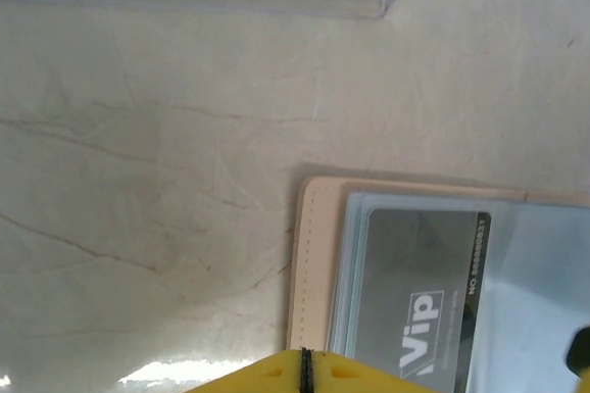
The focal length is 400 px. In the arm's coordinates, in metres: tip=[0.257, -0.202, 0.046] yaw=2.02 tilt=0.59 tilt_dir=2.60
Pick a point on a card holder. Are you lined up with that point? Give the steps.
Card holder: at (312, 271)
Spot straight below the gripper: (258, 327)
Offset right in the image ≈ 0.016 m
Offset up in the image ≈ 0.015 m
Image right, in the arm's axes = (cos(yaw), sin(yaw)) = (cos(2.02), sin(2.02)) = (-0.434, 0.901)
Image up, in the arm's axes = (-sin(yaw), cos(yaw)) = (-0.901, -0.434)
Move = offset right × image right + offset up × image up = 0.016 × (-0.434, 0.901) + 0.015 × (-0.901, -0.434) = (-0.020, 0.008) m
New position = tip + move = (0.257, -0.202) + (-0.020, 0.008) = (0.237, -0.194) m
Distance to move = √((-0.020)² + 0.008²) = 0.022 m
Lined up (within 0.02 m)? 0.022 ≥ 0.02, so no
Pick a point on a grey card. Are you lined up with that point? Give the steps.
Grey card: at (423, 291)
Spot straight below the gripper: (258, 327)
Offset right in the image ≈ 0.055 m
Offset up in the image ≈ 0.004 m
Image right, in the arm's axes = (cos(yaw), sin(yaw)) = (cos(2.02), sin(2.02)) = (-0.434, 0.901)
Image up, in the arm's axes = (-sin(yaw), cos(yaw)) = (-0.901, -0.434)
Move = offset right × image right + offset up × image up = 0.055 × (-0.434, 0.901) + 0.004 × (-0.901, -0.434) = (-0.027, 0.048) m
New position = tip + move = (0.257, -0.202) + (-0.027, 0.048) = (0.230, -0.154) m
Distance to move = √((-0.027)² + 0.048²) = 0.055 m
Lined up (within 0.02 m)? 0.055 ≥ 0.02, so no
